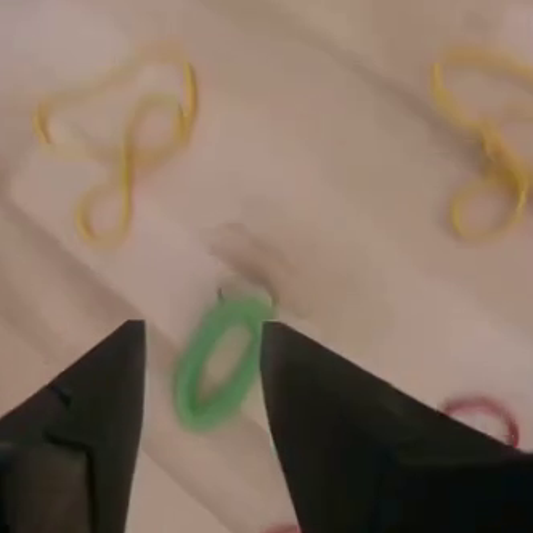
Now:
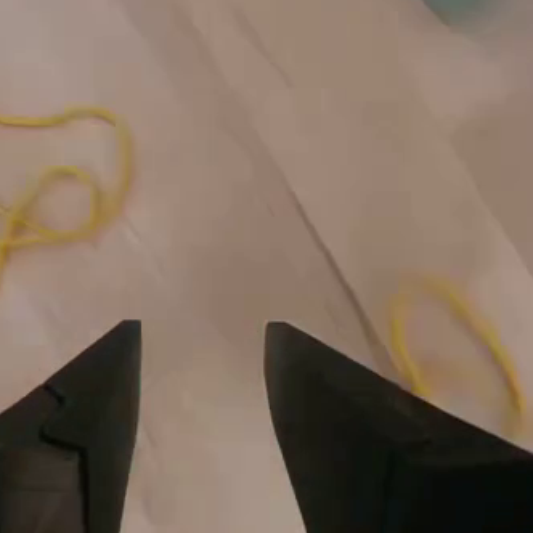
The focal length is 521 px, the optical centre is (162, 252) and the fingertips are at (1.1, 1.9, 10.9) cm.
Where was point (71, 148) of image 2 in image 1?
[146, 87]
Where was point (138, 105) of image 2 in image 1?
[182, 32]
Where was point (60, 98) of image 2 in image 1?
[120, 51]
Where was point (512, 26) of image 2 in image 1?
out of view
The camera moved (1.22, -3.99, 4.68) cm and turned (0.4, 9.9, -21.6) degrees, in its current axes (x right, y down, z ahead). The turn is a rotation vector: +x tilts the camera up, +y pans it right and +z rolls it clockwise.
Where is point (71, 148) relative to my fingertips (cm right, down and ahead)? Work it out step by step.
In image 1: (146, 87)
Lens distortion: small
Without the rotation = (146, 87) rotated by (-0.4, -9.9, 21.6) degrees = (119, 78)
Disparity in y = 78 − 148 = -70 px
Pixels from centre = 78 − 252 = -174 px
Depth = (focal length × move down − pixels from centre × move ahead) ÷ disparity = (521 × (-3.99) − (-174) × 4.68) ÷ (-70) = (-2078.79 − (-814.32)) ÷ (-70) = -1264.47 ÷ (-70) = 18.1 cm
Right of the camera = (x − centre x) × depth ÷ focal length = (71 − 162) × 18.1 ÷ 521 = -3.2 cm
Down from the camera = (y − centre y) × depth ÷ focal length = (148 − 252) × 18.1 ÷ 521 = -3.6 cm
Offset = (right, down, depth) − fingertips = (-3.2, -3.6, 18.1) − (1.1, 1.9, 10.9) = (-4.3, -5.5, 7.2) cm
If I closed now, would that point be between the fingertips? no
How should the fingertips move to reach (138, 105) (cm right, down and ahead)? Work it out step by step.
In image 1: (182, 32)
Lens distortion: small
Without the rotation = (182, 32) rotated by (-0.4, -9.9, 21.6) degrees = (173, 43)
Disparity in y = 43 − 105 = -62 px
Pixels from centre = 43 − 252 = -209 px
Depth = (focal length × move down − pixels from centre × move ahead) ÷ disparity = (521 × (-3.99) − (-209) × 4.68) ÷ (-62) = (-2078.79 − (-978.12)) ÷ (-62) = -1100.67 ÷ (-62) = 17.8 cm
Right of the camera = (x − centre x) × depth ÷ focal length = (138 − 162) × 17.8 ÷ 521 = -0.8 cm
Down from the camera = (y − centre y) × depth ÷ focal length = (105 − 252) × 17.8 ÷ 521 = -5.0 cm
Offset = (right, down, depth) − fingertips = (-0.8, -5.0, 17.8) − (1.1, 1.9, 10.9) = (-1.9, -6.9, 6.9) cm
If I closed now, would that point be between the fingertips? no
